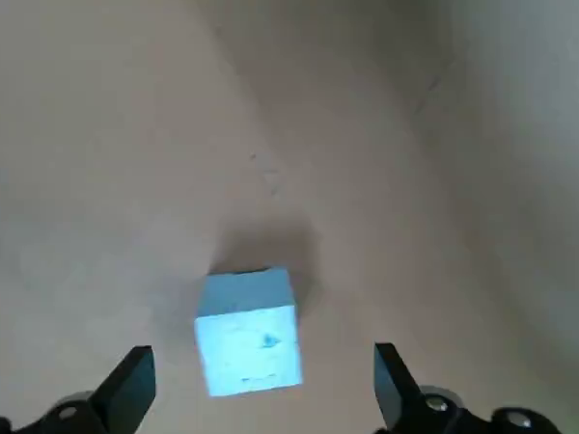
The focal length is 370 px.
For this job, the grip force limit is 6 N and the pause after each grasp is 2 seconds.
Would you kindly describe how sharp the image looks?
The image looks somewhat soft and grainy rather than crisp.
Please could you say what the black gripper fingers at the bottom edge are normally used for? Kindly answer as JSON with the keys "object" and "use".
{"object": "gripper fingers", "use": "grasping and holding objects"}
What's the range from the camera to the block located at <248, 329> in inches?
9.2 inches.
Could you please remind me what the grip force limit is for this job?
The grip force limit for this job is 6 N.
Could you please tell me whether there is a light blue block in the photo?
Yes, there is a light blue block in the photo.
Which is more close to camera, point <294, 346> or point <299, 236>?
Point <294, 346>.
